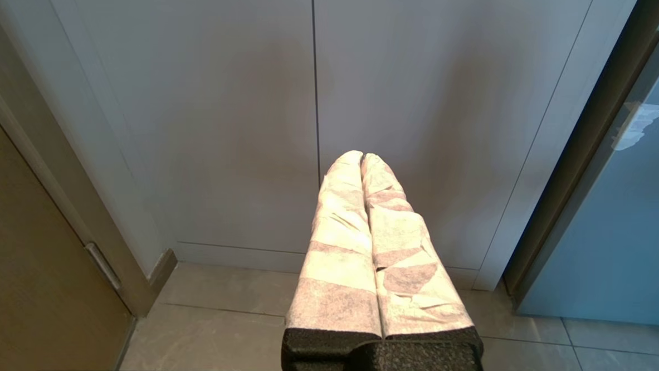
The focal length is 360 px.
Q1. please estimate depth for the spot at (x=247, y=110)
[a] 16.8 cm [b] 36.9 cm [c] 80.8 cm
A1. [c]

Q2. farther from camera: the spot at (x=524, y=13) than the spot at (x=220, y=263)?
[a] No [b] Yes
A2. [a]

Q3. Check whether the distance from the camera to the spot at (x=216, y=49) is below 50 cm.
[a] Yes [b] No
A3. [b]

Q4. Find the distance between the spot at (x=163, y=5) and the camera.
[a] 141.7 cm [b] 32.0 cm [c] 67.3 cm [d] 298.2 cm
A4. [c]

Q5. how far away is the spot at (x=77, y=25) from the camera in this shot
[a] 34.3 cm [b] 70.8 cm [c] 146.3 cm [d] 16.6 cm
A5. [b]

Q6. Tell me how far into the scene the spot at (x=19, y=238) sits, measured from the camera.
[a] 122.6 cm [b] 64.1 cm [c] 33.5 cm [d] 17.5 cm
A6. [b]

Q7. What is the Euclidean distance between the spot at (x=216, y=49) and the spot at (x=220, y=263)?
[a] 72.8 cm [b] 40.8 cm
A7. [a]

